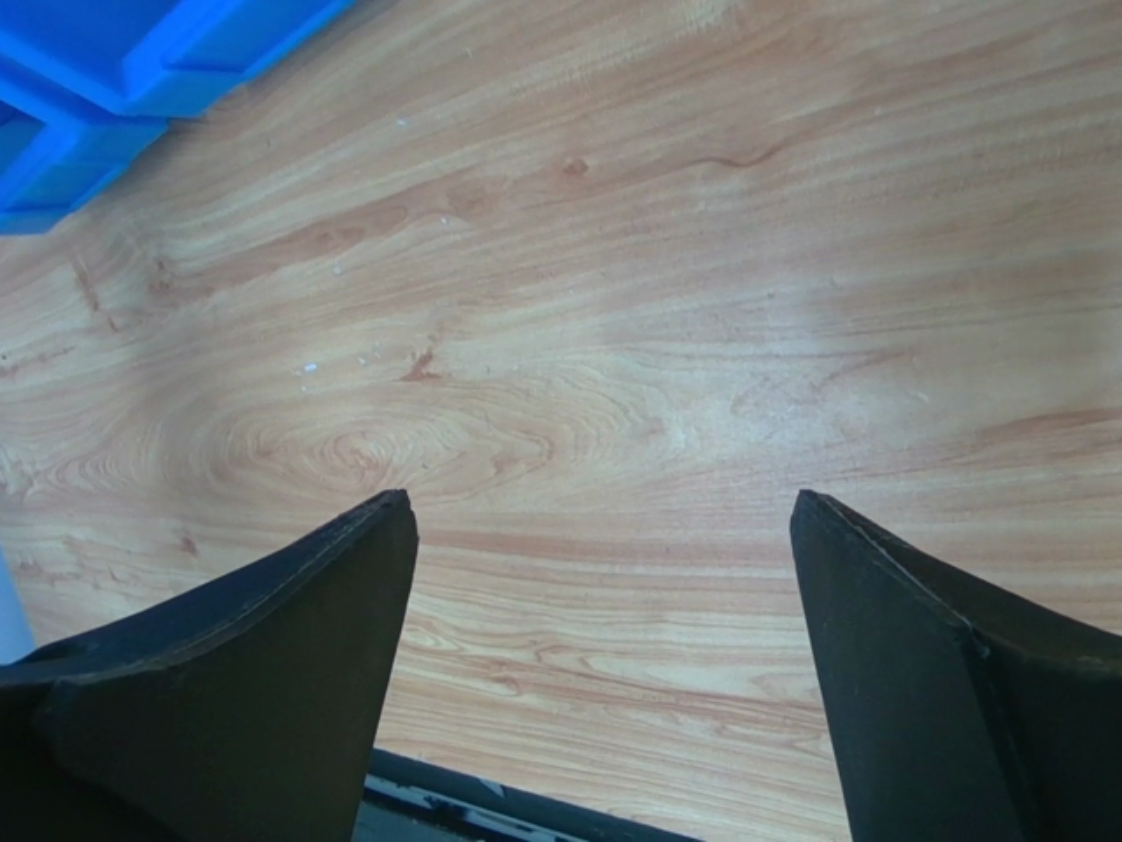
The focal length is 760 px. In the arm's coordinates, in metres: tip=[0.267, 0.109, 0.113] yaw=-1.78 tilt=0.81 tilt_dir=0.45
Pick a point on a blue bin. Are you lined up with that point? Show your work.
Blue bin: pixel (149, 57)
Spot straight below the gripper: (785, 397)
Error right in the image ≈ -0.219 m
Error up in the image ≈ 0.110 m
Image right, in the arm's axes = (cos(yaw), sin(yaw)) = (cos(-1.78), sin(-1.78)) = (-0.208, -0.978)
Image up, in the arm's axes = (-sin(yaw), cos(yaw)) = (0.978, -0.208)
Move = error right * image right + error up * image up = -0.219 * (-0.208, -0.978) + 0.110 * (0.978, -0.208) = (0.153, 0.191) m
Target = tip + move = (0.267, 0.109) + (0.153, 0.191) = (0.420, 0.300) m
Length of the move = sqrt(0.153^2 + 0.191^2) = 0.245 m
Lined up (within 0.02 m)? 0.245 >= 0.02, so no
